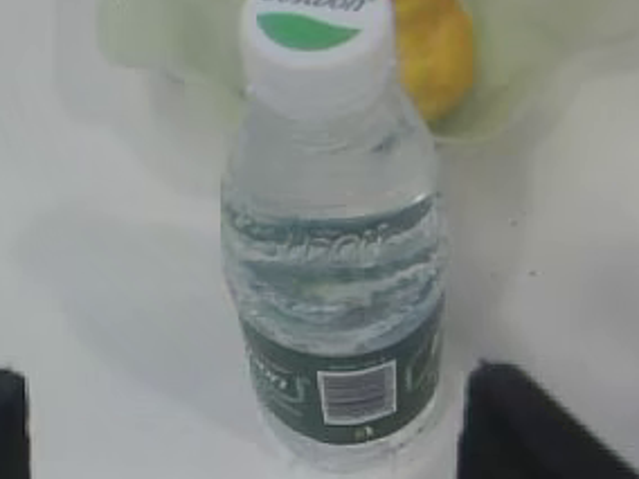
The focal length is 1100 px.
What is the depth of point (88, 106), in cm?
46.3
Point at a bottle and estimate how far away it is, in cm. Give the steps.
Location: (334, 223)
Endpoints: (223, 230), (439, 203)
Span in the image = √((439 − 223)² + (230 − 203)²) = 218 px
True span ≈ 5.3 cm
Distance from the camera = focal length × true span / span in the image = 1100 × 5.3 / 218 = 26.7 cm
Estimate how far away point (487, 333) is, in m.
0.37
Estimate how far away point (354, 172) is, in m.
0.25
